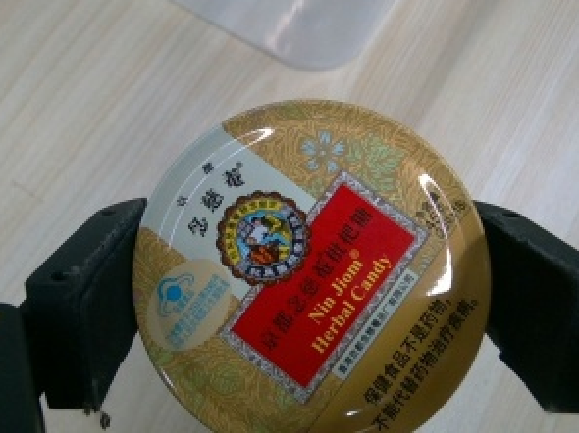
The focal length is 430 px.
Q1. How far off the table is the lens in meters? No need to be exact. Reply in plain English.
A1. It's 0.19 m up.

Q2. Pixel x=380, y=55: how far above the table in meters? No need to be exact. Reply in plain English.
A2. Its height is 0.00 m.

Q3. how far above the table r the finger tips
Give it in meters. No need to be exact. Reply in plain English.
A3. I'd estimate 0.08 m.

